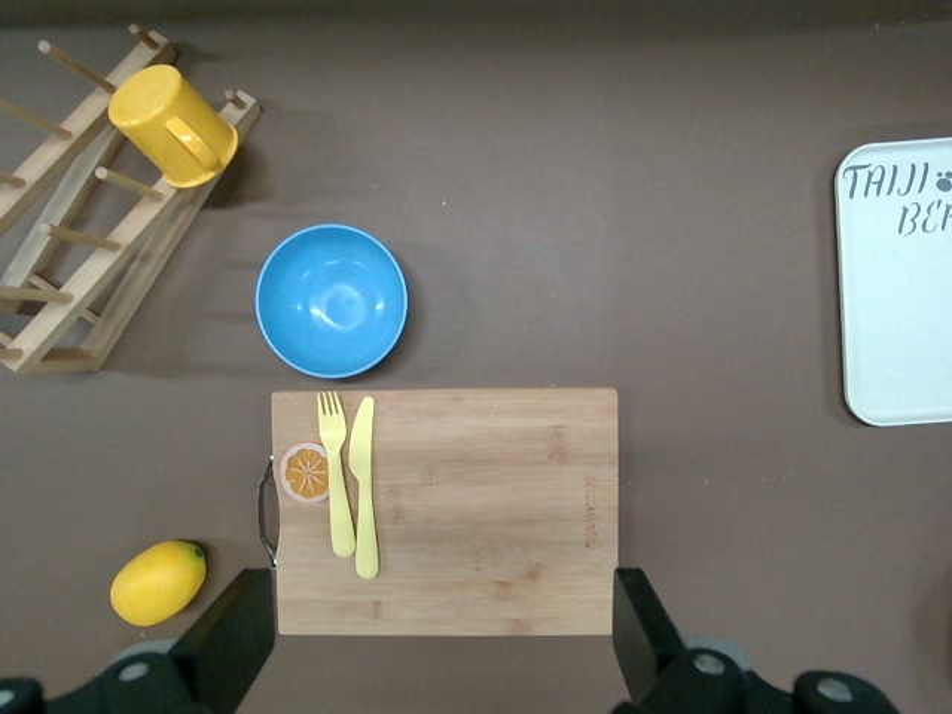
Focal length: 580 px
### How far is the orange @ (302, 472) beyond where the jaws currently end, along the gripper axis?
37.8 cm ahead.

### is the orange @ (302, 472) left of the jaws
Reply YES or NO.
YES

